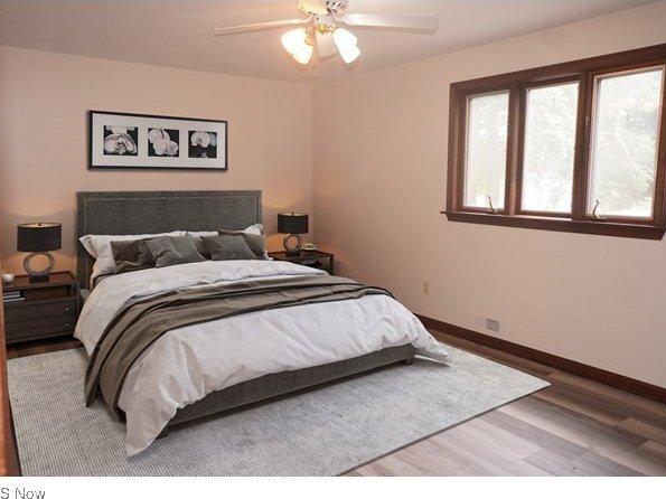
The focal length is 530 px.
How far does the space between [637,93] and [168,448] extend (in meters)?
3.53

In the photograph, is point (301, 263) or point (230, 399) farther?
point (301, 263)

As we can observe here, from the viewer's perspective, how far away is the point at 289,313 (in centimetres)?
329

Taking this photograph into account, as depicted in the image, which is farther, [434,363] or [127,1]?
[434,363]

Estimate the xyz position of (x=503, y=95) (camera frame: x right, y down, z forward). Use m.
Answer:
(1.37, -1.24, 4.27)

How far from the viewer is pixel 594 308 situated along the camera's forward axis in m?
3.65

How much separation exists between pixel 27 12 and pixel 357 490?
3808 mm

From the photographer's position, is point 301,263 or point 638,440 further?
point 301,263

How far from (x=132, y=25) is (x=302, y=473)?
10.3 feet

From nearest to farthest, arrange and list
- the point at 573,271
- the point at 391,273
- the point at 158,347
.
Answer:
the point at 158,347
the point at 573,271
the point at 391,273

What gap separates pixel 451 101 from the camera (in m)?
4.52

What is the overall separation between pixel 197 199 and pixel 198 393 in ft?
9.34

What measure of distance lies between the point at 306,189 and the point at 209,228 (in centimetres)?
135

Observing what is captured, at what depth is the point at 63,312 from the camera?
4282mm

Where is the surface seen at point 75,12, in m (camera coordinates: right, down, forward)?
(-1.66, -1.53, 3.40)

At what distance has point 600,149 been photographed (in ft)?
12.0

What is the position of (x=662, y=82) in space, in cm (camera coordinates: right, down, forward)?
(204, -104, 328)

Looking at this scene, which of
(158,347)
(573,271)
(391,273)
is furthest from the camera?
(391,273)

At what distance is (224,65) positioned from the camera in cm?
498

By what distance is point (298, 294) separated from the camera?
3616mm

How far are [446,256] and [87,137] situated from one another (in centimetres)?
336

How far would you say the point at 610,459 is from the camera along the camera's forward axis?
8.61ft

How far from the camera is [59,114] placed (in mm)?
4547
